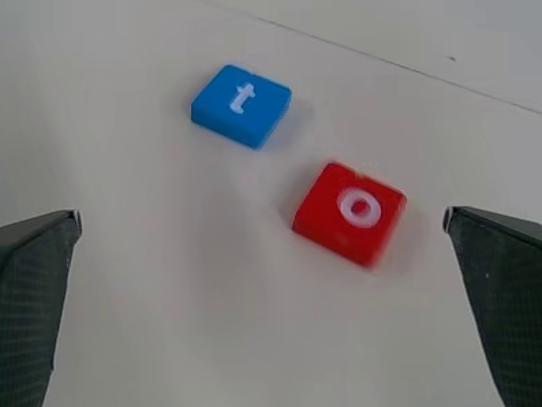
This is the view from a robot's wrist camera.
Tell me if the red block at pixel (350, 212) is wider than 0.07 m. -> no
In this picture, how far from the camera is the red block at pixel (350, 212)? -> About 7.9 in from the camera.
